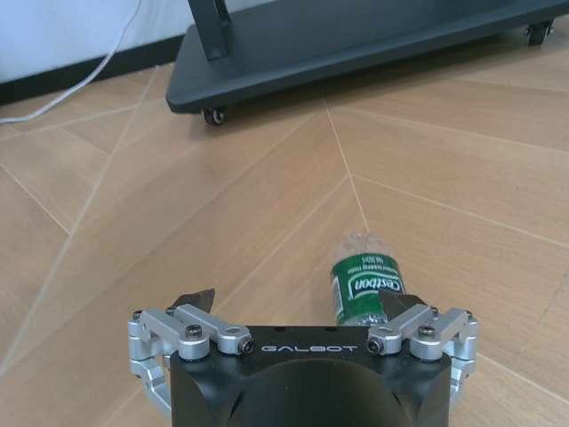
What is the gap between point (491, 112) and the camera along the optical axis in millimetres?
482

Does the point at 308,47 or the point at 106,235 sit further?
the point at 308,47

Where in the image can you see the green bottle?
(366,283)

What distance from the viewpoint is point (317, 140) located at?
52.5cm

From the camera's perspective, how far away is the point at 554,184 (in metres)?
0.372

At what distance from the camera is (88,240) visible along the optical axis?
475 mm

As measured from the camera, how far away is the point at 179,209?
48.0 centimetres

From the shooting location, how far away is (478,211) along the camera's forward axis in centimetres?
36.9

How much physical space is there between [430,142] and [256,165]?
0.800 feet

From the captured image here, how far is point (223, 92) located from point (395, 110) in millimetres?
267

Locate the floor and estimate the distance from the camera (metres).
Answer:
(177, 213), 0.474 metres

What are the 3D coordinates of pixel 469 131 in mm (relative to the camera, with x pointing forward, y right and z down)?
(465, 256, -115)

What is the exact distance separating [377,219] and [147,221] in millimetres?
303

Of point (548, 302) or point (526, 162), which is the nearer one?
point (548, 302)

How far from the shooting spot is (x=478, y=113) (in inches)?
19.17

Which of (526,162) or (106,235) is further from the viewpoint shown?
(106,235)

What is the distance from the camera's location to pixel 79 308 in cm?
39.1

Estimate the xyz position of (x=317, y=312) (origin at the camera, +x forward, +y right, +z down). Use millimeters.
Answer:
(327, 36, 91)

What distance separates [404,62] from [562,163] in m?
0.343
